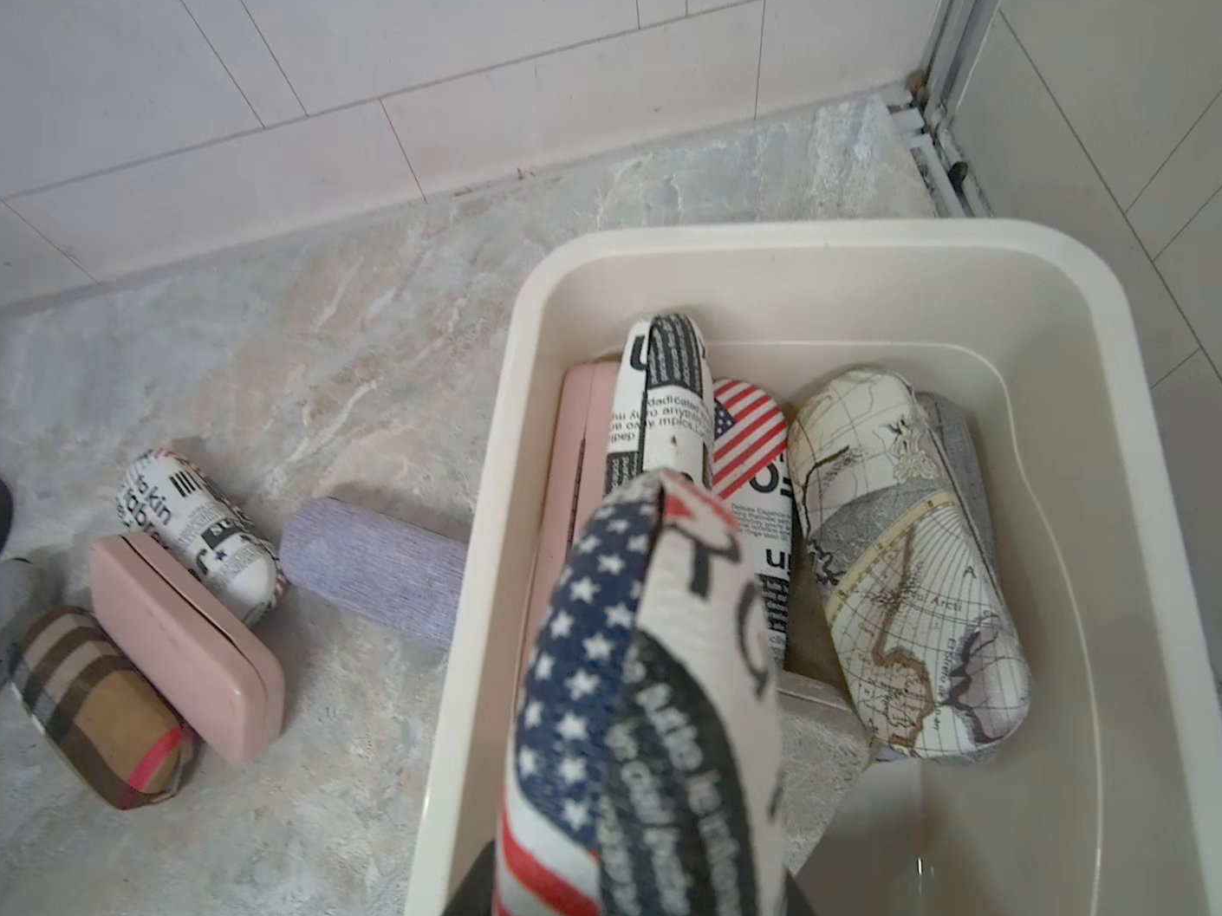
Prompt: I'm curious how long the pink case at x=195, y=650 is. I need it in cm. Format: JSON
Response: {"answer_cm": 16.9}

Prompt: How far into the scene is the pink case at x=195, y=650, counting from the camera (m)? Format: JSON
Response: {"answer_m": 0.345}

